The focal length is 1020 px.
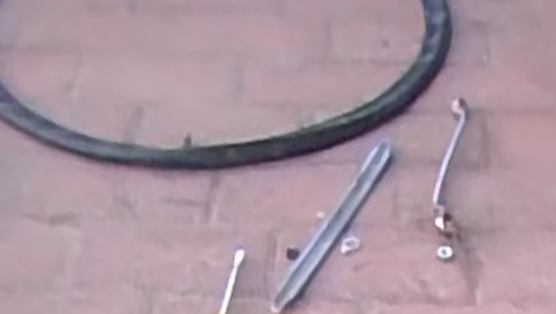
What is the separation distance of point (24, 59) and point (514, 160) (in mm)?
586

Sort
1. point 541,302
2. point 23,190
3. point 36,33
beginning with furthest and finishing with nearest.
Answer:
point 36,33, point 23,190, point 541,302

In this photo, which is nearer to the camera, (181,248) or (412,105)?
(181,248)

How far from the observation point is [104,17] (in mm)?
1283

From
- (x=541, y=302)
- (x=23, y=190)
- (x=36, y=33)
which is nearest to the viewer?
(x=541, y=302)

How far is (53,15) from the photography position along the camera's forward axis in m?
1.28

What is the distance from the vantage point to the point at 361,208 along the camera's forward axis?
1.04 metres

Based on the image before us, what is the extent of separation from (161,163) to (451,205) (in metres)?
0.31

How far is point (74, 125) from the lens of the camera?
124.0cm

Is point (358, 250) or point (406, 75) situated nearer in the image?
point (358, 250)

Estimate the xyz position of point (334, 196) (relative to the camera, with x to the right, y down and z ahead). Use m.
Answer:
(0.059, 0.041, 1.074)

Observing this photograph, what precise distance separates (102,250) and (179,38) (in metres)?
0.36

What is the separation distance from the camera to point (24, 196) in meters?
1.08

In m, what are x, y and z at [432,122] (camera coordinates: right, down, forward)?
(0.172, -0.039, 1.133)

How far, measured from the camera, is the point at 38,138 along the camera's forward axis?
113.4 cm

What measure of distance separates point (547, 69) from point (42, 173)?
62.2 cm

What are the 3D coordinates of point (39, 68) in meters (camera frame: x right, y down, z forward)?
(-0.272, -0.101, 1.204)

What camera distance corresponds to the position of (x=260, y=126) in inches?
44.96

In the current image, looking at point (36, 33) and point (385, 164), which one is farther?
point (36, 33)

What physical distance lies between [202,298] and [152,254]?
0.08 metres

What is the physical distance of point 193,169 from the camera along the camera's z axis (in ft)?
3.60

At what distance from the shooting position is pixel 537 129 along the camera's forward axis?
113.5 centimetres

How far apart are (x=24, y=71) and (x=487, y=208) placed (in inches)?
22.27
